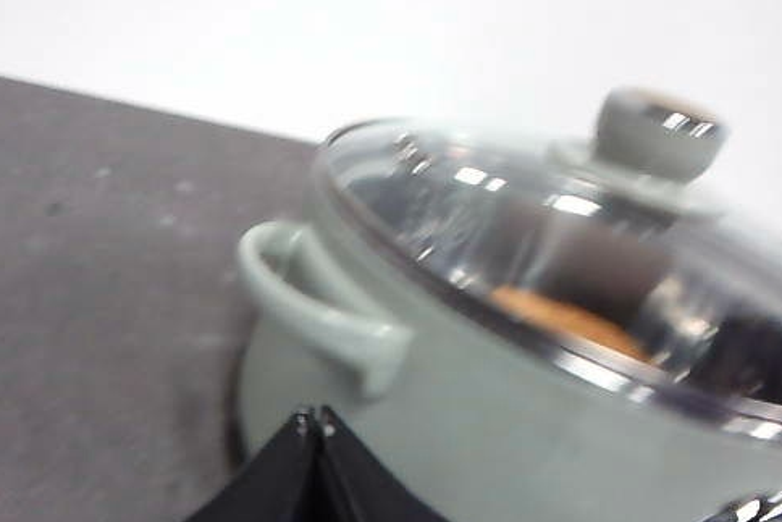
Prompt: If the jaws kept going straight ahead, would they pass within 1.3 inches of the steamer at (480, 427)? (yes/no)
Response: no

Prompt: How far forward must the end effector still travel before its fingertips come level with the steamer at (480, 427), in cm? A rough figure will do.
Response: 8

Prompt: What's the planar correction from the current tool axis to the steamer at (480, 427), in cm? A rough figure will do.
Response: 5 to the right, then 5 down

